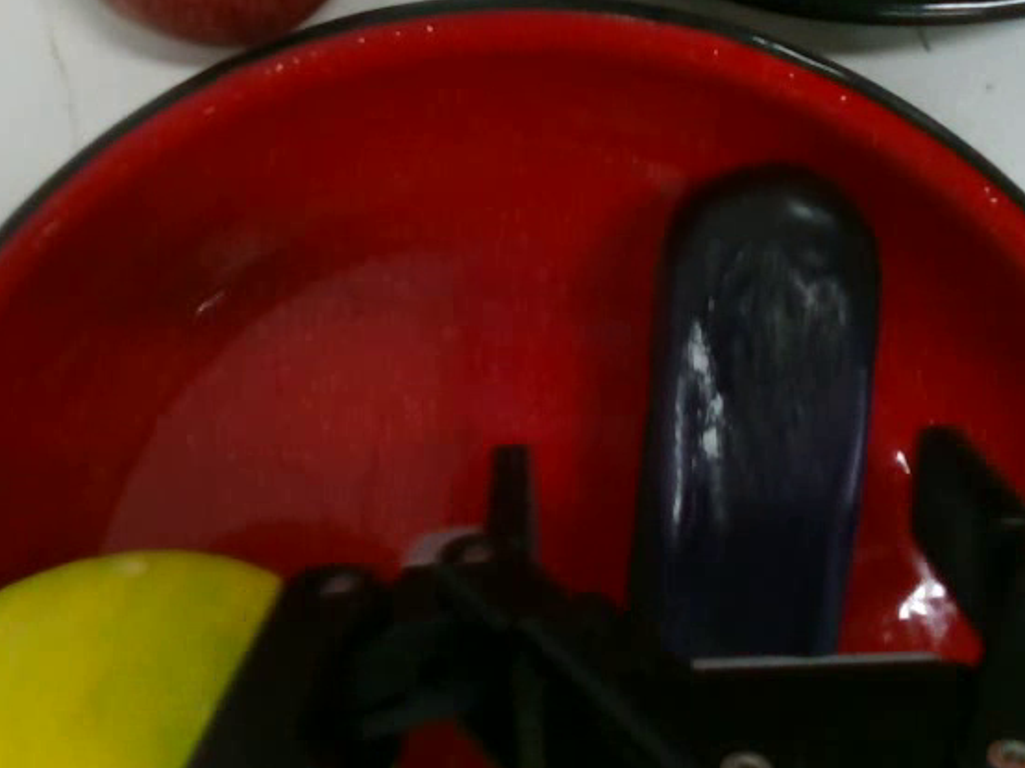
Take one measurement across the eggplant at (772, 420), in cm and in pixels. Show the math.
Real size ≈ 3.5 cm
Edges: (650, 407), (867, 430)
Size in pixels = √((867 - 650)² + (430 - 407)²) = 218 px
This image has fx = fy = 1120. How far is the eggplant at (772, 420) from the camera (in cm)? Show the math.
Depth = focal length × real size / size in pixels = 1120 × 3.5 / 218 = 18.0 cm
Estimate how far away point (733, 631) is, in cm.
17.9
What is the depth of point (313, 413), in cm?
21.9
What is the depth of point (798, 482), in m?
0.179
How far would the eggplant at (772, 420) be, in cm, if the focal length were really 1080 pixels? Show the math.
Depth = focal length × real size / size in pixels = 1080 × 3.5 / 218 = 17.3 cm
